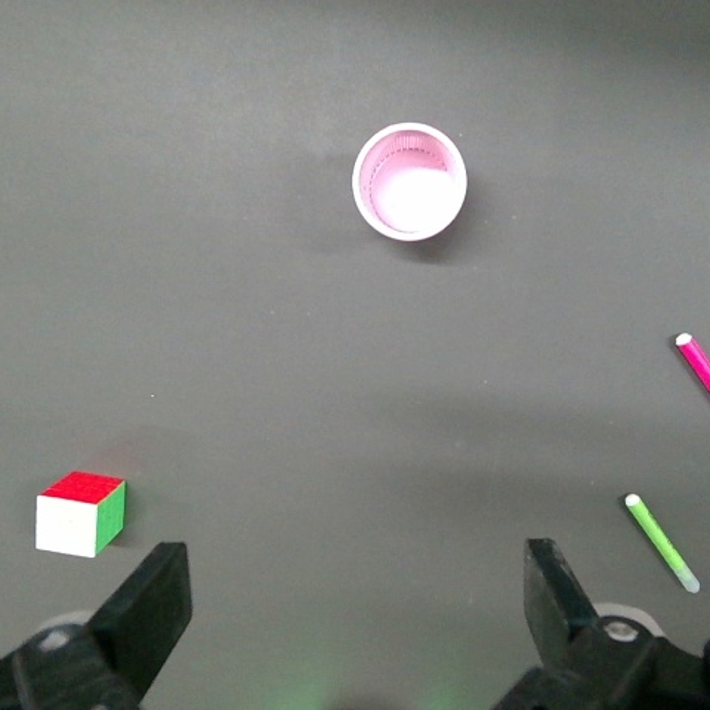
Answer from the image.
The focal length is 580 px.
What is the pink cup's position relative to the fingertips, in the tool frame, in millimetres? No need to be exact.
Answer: 23 mm to the right, 200 mm up and 390 mm forward
